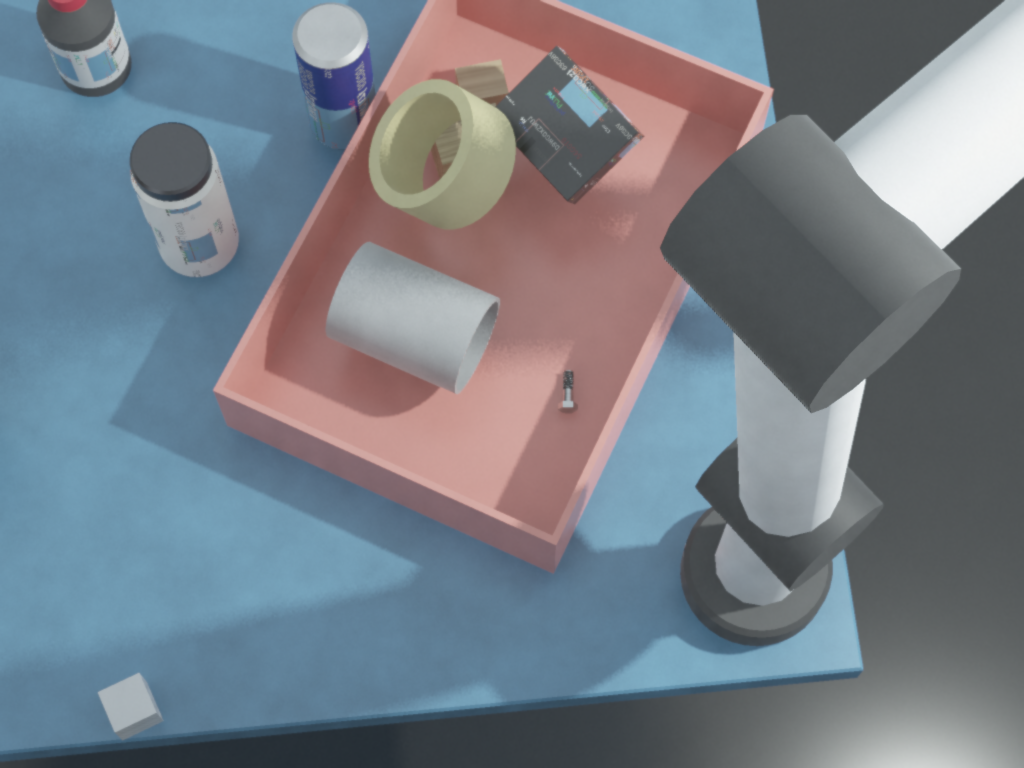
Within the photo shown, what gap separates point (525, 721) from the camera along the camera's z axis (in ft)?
6.77

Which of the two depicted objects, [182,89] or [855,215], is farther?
[182,89]

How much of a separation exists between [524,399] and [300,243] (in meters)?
0.20

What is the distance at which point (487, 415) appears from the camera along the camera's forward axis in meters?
1.46

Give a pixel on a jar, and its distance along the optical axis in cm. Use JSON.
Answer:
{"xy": [184, 198], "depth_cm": 137.8}

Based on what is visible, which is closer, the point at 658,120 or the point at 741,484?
the point at 741,484

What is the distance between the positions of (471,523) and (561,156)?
27.1 cm

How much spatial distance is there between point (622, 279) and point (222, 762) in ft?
2.66

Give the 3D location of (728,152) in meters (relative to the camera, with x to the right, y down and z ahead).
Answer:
(0.165, -0.176, 1.535)

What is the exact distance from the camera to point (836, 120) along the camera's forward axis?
7.549 ft

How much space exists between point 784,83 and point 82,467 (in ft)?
3.74

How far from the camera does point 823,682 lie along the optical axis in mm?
2079

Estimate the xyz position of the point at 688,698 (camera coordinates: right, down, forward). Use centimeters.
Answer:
(18.1, 32.3, 207.3)

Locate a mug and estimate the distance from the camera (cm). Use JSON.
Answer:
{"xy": [412, 317], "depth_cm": 138.4}

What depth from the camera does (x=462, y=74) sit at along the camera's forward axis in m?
1.53

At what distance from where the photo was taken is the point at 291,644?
1.41 meters

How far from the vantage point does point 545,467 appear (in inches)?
57.02

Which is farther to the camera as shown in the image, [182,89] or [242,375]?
[182,89]

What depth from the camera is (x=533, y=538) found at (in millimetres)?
1364
